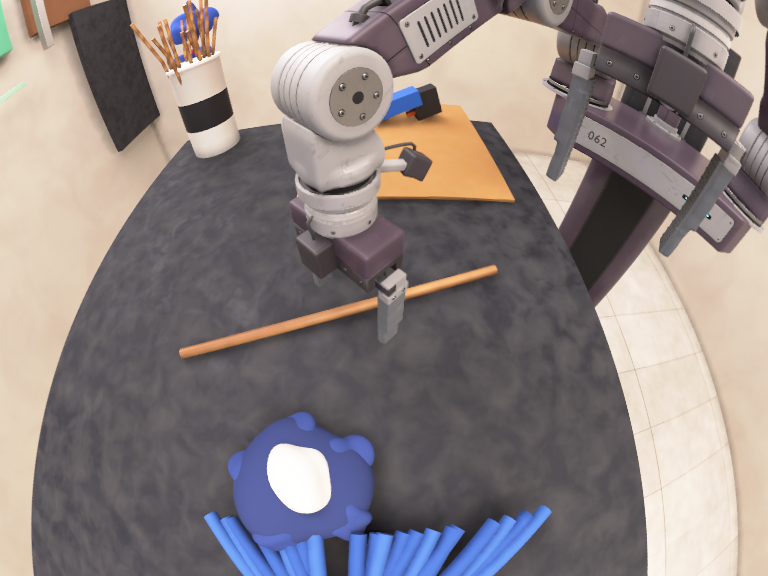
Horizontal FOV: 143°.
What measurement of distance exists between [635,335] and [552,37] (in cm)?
192.1

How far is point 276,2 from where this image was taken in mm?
1203

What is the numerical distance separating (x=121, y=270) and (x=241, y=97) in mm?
1822

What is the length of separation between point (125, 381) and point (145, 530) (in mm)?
242

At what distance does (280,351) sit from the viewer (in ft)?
1.356

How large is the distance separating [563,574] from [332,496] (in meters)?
0.320

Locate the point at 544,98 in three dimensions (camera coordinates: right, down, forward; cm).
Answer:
(117.3, -138.4, 174.4)

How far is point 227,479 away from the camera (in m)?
0.303

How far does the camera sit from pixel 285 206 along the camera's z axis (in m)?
0.598

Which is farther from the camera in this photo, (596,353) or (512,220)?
(512,220)

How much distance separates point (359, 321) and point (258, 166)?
52.3cm

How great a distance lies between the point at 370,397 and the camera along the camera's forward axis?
0.378 metres

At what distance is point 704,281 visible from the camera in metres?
1.108

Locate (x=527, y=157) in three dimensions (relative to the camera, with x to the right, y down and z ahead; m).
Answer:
(1.136, -1.033, 2.111)

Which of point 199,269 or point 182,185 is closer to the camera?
point 199,269

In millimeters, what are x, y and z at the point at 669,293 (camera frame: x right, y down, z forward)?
(1790, 34, 1347)

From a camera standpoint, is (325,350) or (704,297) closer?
(325,350)

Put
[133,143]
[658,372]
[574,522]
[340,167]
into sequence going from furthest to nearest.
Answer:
[133,143] > [658,372] > [574,522] > [340,167]

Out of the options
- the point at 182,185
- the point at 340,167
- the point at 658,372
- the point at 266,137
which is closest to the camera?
the point at 340,167

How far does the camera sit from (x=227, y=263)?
1.671 feet

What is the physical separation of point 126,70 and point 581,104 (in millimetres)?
2495

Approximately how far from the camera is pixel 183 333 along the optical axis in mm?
424

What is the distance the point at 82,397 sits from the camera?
0.336m
